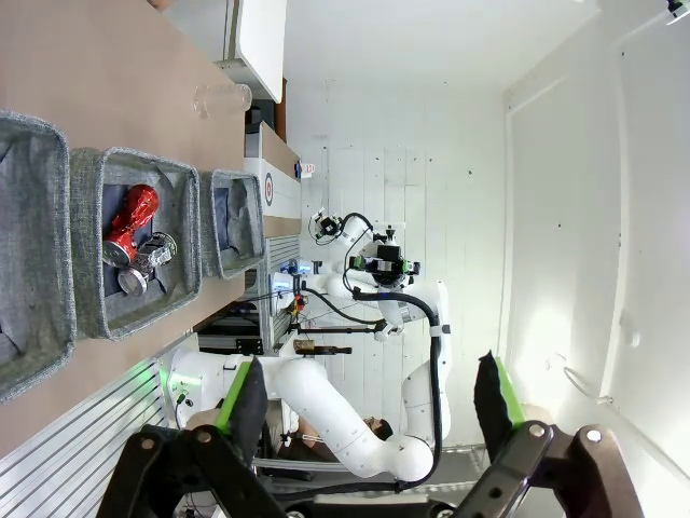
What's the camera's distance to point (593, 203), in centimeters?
approximately 219.0 cm
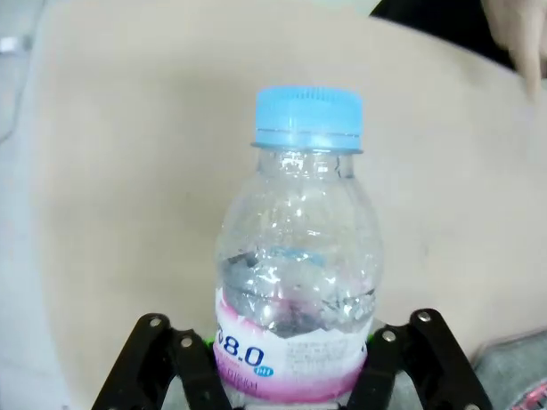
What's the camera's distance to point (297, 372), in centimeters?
approximately 8.8 cm
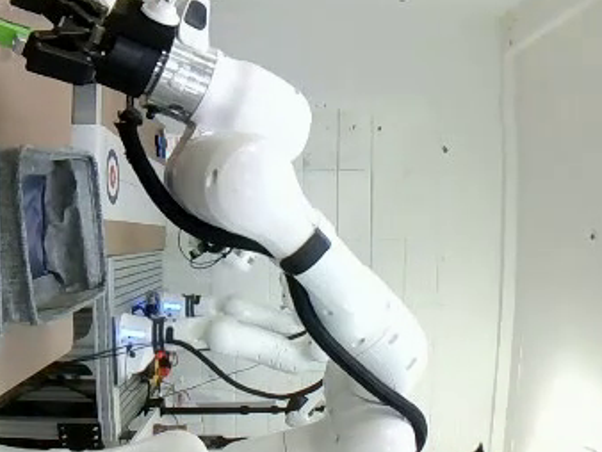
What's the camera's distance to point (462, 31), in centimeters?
approximately 375.4 cm
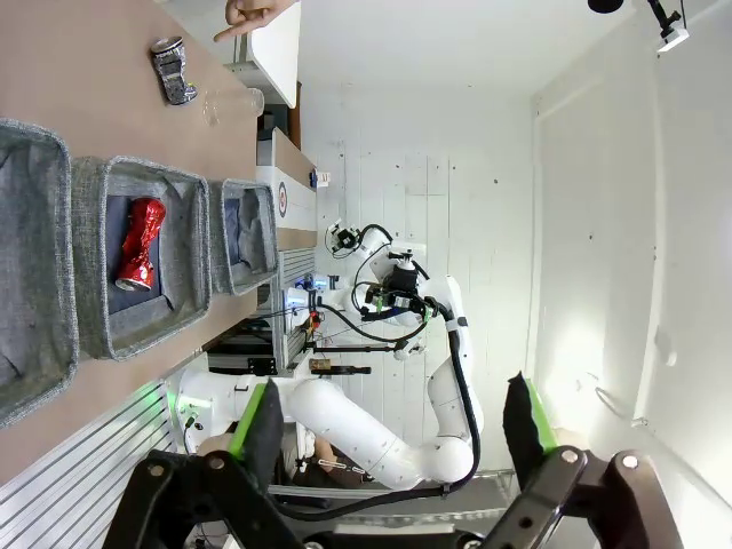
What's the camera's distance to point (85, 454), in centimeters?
approximately 54.5 cm
